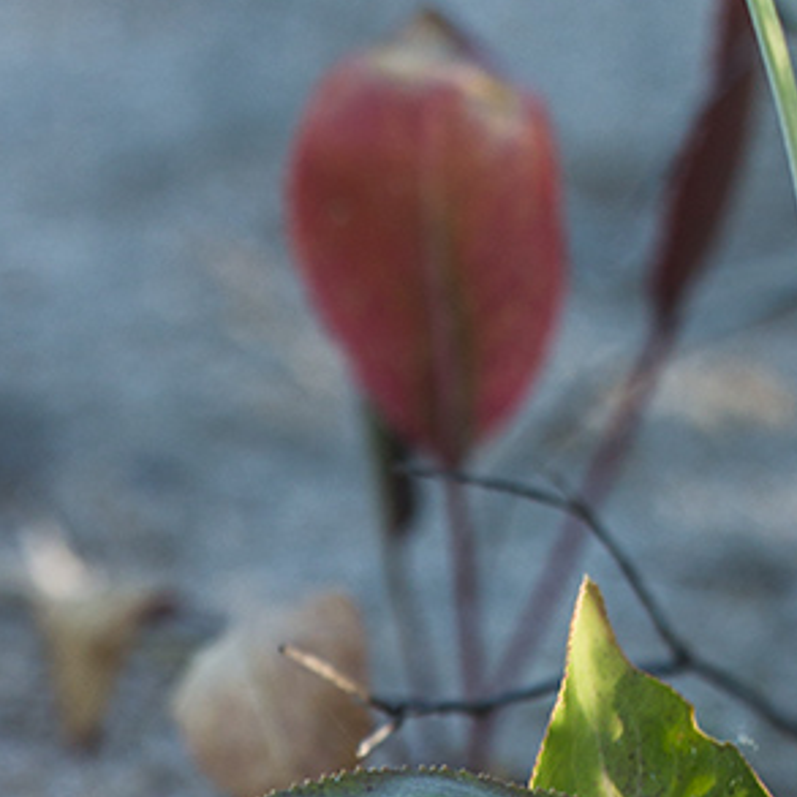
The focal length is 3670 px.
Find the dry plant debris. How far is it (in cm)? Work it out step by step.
Pixel: (278, 697)
Opposite edges: (205, 771), (360, 616)
Size in the image = √((360 - 205)² + (771 - 616)²) = 219 px
True size ≈ 2.5 cm
Distance = focal length × true size / size in the image = 3670 × 2.5 / 219 = 41.9 cm
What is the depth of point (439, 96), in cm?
43.0
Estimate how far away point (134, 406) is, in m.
0.603
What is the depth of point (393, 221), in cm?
43.6
